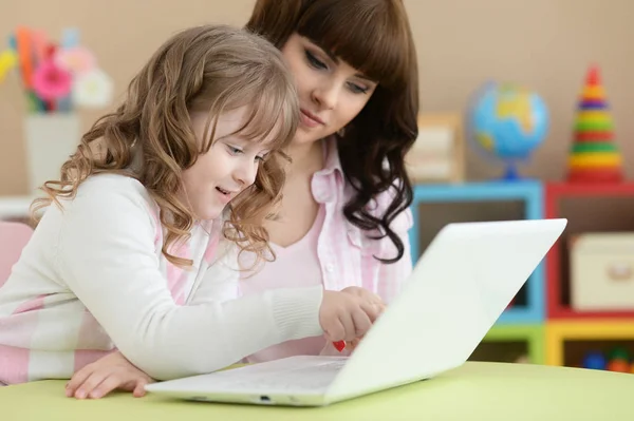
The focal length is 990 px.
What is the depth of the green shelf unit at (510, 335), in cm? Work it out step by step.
Edges: (482, 342), (544, 342)
True span ≈ 17.2 cm
Span in the image = 544 - 482 = 62 px
Distance from the camera = focal length · true span / span in the image = 990 · 17.2 / 62 = 274.6 cm
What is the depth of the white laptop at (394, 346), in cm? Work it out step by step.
Edges: (224, 402), (566, 219)
True span ≈ 33.5 cm
Span in the image = √((566 - 224)² + (402 - 219)²) = 388 px
Distance from the camera = focal length · true span / span in the image = 990 · 33.5 / 388 = 85.5 cm
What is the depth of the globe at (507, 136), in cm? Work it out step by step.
Edges: (508, 84), (508, 179)
True span ≈ 26.7 cm
Span in the image = 179 - 84 = 95 px
Distance from the camera = focal length · true span / span in the image = 990 · 26.7 / 95 = 278.2 cm
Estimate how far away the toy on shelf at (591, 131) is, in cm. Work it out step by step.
Edges: (595, 66), (595, 182)
True span ≈ 33.1 cm
Span in the image = 182 - 66 = 116 px
Distance from the camera = focal length · true span / span in the image = 990 · 33.1 / 116 = 282.5 cm
